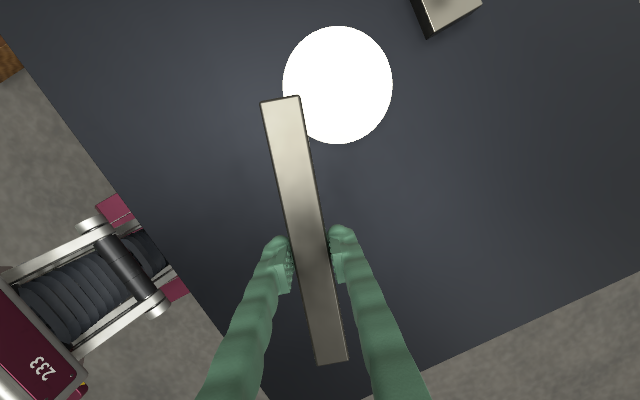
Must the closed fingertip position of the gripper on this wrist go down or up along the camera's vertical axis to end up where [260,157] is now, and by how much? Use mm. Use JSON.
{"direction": "up", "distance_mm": 108}

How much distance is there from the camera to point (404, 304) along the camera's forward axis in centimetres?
50.2

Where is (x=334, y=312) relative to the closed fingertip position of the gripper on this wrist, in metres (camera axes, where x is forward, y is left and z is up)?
(-0.005, -0.016, -0.042)

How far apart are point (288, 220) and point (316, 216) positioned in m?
0.017

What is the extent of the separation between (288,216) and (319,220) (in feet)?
0.063

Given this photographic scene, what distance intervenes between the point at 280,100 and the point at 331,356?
171mm

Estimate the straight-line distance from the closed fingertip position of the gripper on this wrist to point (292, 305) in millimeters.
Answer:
375

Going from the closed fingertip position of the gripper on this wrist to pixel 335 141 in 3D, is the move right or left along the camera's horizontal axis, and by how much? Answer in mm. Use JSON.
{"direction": "right", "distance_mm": 32}

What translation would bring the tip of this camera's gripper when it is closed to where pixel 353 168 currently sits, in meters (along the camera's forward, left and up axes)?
(0.273, -0.066, 0.090)

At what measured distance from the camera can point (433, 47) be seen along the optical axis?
0.405m

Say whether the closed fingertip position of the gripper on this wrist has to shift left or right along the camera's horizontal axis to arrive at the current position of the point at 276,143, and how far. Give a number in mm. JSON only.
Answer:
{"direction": "left", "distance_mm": 19}

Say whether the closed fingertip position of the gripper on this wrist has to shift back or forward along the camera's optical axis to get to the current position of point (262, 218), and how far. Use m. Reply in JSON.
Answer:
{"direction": "forward", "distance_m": 0.288}

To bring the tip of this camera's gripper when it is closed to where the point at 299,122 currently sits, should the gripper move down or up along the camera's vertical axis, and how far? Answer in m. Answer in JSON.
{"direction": "up", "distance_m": 0.077}

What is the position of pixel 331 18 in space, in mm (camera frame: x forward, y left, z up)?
(393, -18, 288)

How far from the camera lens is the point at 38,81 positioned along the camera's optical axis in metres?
0.403

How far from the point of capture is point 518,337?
4.740 feet

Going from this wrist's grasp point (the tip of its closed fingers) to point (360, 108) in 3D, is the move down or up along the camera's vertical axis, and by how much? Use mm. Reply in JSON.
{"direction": "up", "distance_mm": 184}

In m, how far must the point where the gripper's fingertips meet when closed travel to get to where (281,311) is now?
0.387

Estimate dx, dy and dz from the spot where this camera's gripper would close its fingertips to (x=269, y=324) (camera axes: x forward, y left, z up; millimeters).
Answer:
(-67, 15, -18)

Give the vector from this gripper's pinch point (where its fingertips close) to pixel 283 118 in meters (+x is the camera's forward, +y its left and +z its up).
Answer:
(-0.030, 0.015, 0.079)
